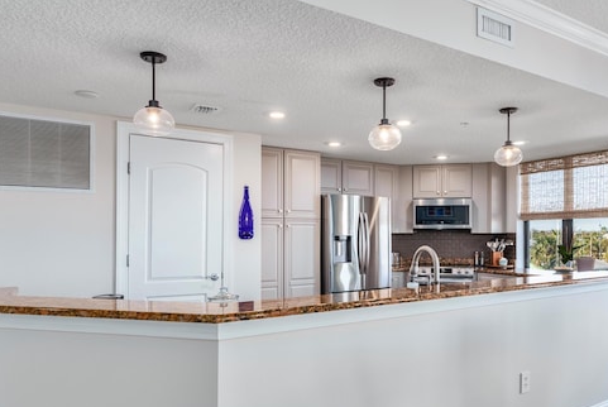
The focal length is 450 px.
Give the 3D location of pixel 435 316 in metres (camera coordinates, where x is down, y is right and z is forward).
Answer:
(0.59, 0.68, 2.24)

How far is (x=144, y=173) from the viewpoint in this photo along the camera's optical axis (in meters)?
3.88

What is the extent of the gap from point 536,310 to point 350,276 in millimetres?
2558

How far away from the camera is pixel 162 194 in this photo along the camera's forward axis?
3.94m

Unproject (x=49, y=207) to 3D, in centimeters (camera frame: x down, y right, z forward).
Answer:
(4, -191, 354)

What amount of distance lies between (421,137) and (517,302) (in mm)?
2169

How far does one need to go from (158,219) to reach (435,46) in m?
2.68

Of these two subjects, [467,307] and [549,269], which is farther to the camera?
[549,269]

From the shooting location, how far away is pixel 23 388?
1864 millimetres

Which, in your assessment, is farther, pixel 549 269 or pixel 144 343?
pixel 549 269

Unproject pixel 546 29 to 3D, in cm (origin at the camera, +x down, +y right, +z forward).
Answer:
(-103, 144, 260)

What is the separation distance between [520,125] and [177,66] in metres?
2.86

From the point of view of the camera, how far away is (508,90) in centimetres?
287

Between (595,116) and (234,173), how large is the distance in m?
3.13

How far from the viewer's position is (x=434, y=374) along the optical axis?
223 cm

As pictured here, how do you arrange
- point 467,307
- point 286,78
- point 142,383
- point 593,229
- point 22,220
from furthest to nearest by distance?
point 593,229
point 22,220
point 286,78
point 467,307
point 142,383

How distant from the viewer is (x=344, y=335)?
1.98 meters

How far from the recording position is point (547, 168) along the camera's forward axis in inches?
210

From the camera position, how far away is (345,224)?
16.7 ft

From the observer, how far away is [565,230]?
527cm

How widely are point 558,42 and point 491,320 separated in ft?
5.69

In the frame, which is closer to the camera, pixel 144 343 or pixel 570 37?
pixel 144 343

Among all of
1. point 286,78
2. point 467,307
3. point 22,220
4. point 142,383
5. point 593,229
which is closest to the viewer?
point 142,383
